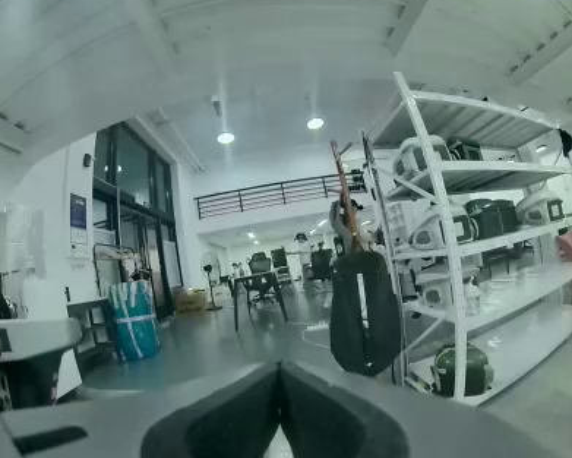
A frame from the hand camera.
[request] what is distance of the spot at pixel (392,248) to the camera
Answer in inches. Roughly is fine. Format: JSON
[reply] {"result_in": 57}
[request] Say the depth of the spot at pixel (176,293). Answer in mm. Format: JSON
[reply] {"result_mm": 4801}
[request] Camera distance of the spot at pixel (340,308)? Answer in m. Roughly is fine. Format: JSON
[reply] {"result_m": 0.95}
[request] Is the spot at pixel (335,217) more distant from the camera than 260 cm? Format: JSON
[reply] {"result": false}
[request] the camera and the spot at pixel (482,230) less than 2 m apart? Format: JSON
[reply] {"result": true}
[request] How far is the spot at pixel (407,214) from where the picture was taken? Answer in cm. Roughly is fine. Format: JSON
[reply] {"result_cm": 511}
